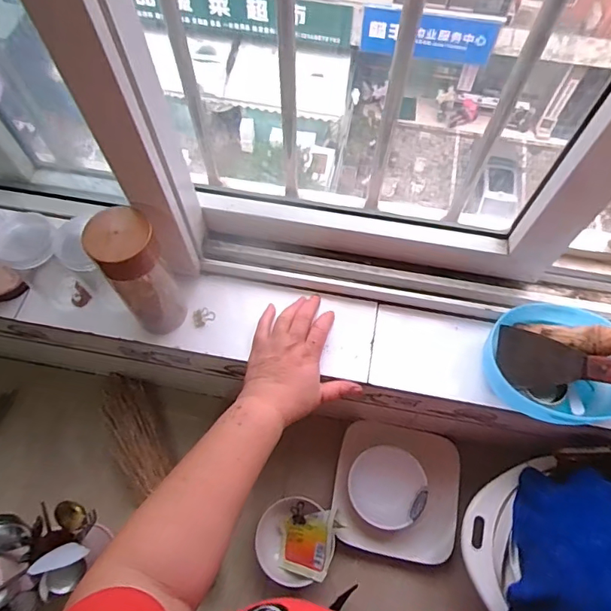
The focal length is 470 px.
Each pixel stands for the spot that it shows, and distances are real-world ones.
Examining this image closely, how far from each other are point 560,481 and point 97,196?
0.682 meters

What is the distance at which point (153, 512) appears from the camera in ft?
1.353

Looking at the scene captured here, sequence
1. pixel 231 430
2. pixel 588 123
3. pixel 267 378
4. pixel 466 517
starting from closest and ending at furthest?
pixel 588 123 → pixel 231 430 → pixel 267 378 → pixel 466 517

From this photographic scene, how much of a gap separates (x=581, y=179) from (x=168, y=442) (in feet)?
2.035

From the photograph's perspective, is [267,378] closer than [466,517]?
Yes

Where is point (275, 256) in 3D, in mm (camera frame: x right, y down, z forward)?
(-39, -63, 611)

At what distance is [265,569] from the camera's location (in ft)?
2.100

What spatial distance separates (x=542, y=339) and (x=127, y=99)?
0.486 meters

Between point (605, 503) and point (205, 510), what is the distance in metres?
0.438

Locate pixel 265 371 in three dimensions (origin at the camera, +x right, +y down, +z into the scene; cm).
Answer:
(-4.6, 7.5, 53.5)

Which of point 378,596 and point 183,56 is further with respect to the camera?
point 378,596

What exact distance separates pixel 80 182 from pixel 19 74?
0.518 ft

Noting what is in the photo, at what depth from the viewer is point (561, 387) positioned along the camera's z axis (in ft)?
1.776

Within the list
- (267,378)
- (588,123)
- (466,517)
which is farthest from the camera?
(466,517)

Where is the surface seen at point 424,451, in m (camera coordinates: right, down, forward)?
(0.177, 0.217, 0.702)

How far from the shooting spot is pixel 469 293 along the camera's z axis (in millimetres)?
601

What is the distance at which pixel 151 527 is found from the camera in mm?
403

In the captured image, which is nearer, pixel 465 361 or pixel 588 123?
pixel 588 123

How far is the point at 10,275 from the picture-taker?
562 millimetres

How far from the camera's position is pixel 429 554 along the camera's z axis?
0.648m

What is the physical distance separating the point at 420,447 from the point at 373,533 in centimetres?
13.8

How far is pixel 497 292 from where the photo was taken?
0.597 meters

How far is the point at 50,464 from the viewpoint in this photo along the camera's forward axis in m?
0.721
